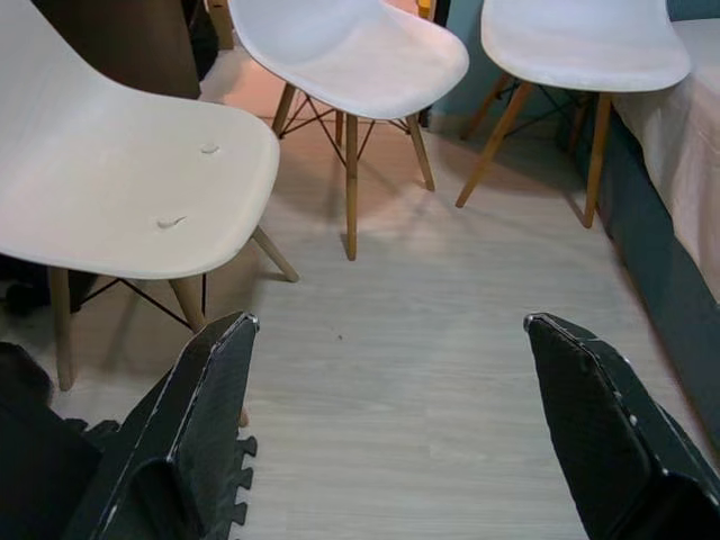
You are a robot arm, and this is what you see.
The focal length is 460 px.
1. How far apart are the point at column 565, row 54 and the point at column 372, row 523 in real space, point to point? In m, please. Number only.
0.98
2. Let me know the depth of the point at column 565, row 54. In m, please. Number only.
0.95
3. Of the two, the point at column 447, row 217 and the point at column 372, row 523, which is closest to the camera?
point at column 372, row 523
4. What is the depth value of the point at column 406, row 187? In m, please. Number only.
1.30
